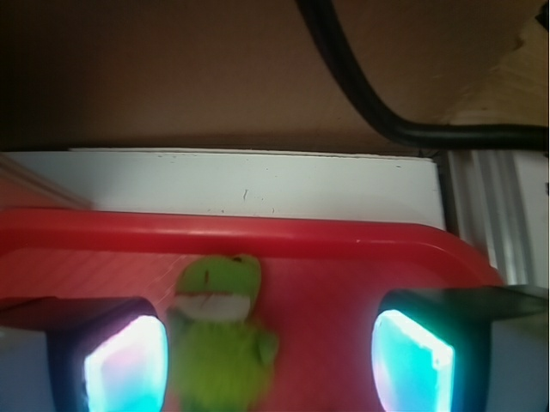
(1) Of the two, the point at x=202, y=91 and the point at x=314, y=152, which one is farther back?
Solution: The point at x=314, y=152
(2) Depth estimate for the point at x=185, y=250, please.
Solution: 14.1 centimetres
(3) Depth to the point at x=531, y=181, please.
Solution: 16.4 centimetres
